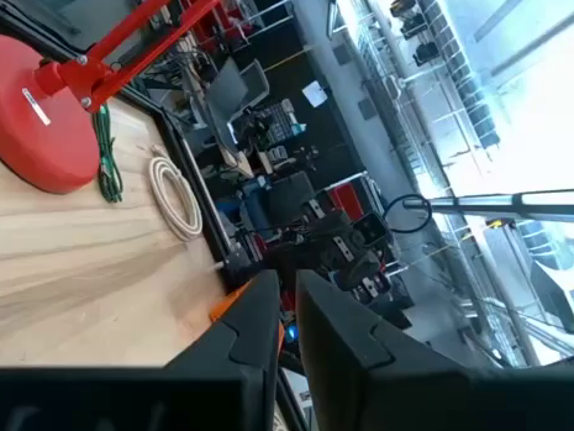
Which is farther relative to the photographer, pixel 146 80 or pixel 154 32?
pixel 146 80

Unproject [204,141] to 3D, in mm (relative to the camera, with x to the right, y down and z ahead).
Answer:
(-478, -424, 2270)

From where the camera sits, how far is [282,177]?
4737 mm

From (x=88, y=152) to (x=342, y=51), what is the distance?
494.0 cm

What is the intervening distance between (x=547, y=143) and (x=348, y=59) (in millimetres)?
2322

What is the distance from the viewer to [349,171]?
4.743 m

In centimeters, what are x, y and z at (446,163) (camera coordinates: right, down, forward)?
(165.7, -54.2, 434.9)

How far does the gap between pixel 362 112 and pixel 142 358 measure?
469.6 centimetres

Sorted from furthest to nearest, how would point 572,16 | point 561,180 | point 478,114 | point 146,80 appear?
point 478,114, point 561,180, point 572,16, point 146,80

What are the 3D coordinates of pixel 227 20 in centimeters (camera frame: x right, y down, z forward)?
(-76.5, -249.1, 507.6)

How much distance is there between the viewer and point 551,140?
3.466 meters

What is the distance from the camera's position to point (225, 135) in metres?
2.156

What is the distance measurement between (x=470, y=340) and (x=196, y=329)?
456.8 cm

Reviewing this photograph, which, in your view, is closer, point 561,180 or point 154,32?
point 154,32

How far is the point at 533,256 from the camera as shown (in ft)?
12.600

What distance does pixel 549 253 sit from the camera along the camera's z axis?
3719 mm

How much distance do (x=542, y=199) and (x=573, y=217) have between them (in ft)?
1.092

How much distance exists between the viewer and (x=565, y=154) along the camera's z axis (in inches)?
132.74

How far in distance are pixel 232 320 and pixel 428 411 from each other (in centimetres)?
4.0

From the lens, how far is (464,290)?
447.7 cm

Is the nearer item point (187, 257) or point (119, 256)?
point (119, 256)

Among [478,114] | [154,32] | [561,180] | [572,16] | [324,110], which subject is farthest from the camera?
[324,110]

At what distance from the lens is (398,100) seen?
4.635m
